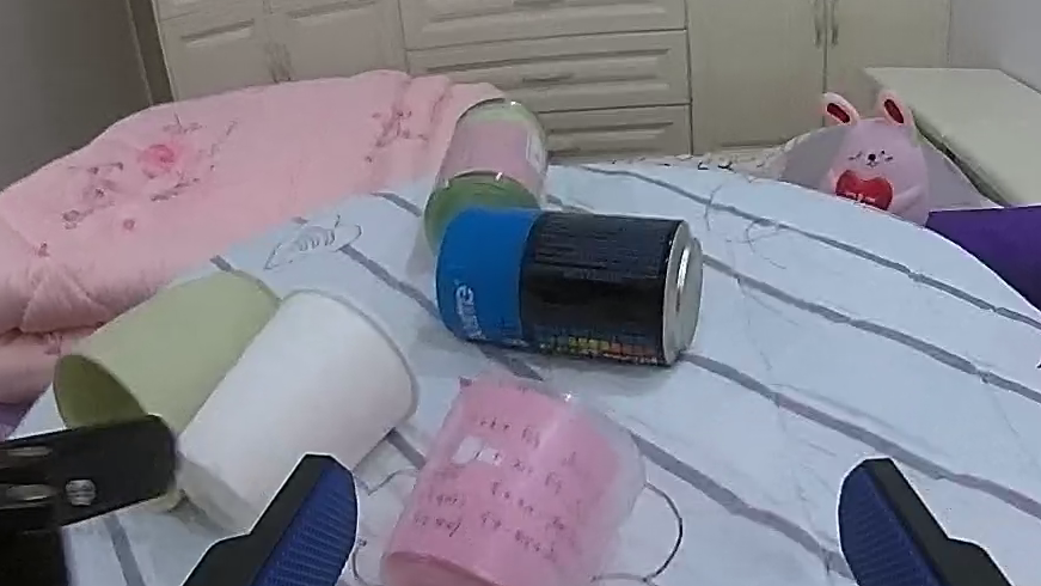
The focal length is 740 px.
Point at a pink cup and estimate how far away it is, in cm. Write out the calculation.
Pixel: (524, 494)
Edges: (418, 475), (600, 566)
Size in pixels = √((600 − 418)² + (566 − 475)²) = 203 px
Actual size ≈ 5.9 cm
Distance = focal length × actual size / size in pixels = 740 × 5.9 / 203 = 21.5 cm
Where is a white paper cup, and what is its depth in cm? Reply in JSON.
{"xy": [324, 382], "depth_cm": 25.0}
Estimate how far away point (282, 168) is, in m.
1.084
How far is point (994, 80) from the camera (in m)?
1.553
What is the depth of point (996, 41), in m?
1.644
